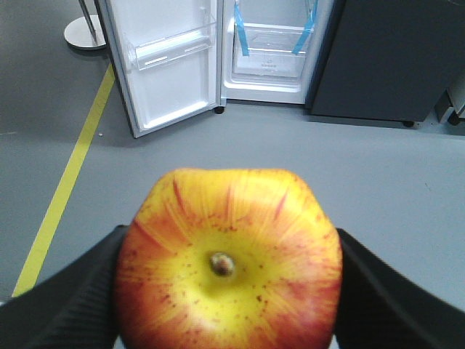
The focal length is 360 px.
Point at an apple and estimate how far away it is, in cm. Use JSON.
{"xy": [229, 259], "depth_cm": 9.7}
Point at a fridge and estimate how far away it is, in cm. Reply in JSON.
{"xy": [186, 56], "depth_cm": 121.1}
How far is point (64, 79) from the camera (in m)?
1.625
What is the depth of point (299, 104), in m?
1.582
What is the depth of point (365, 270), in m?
0.091
